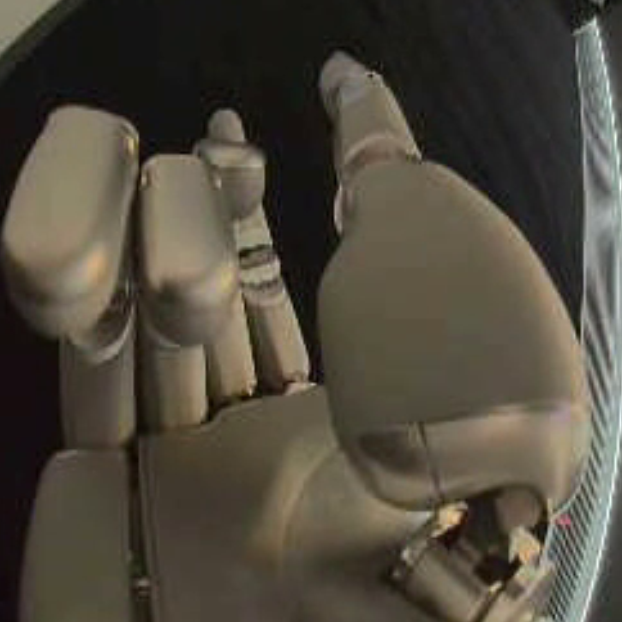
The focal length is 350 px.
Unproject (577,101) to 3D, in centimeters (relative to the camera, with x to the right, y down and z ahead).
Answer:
(171.7, -94.6, 162.3)

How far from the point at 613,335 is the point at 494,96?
1.110 meters

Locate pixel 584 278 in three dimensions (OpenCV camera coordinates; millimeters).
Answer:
(1433, -43, 1503)

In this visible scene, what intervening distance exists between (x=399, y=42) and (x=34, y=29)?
2.910 ft

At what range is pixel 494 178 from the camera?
40.10 inches

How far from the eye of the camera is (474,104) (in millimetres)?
963

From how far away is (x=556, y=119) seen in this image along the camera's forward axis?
1.375 meters

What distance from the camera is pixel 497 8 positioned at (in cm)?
110.1

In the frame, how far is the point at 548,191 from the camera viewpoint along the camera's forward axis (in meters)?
1.267

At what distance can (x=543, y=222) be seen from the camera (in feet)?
4.013

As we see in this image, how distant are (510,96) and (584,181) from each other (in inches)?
37.78

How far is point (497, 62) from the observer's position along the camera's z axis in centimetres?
106.6

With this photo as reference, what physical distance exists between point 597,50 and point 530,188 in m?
1.517

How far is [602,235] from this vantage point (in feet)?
4.763

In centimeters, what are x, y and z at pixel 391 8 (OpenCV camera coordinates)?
(22.8, -65.1, 77.0)

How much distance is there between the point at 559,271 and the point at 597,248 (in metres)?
0.473

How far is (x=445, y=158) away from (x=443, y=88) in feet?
0.598

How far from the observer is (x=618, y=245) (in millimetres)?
1368
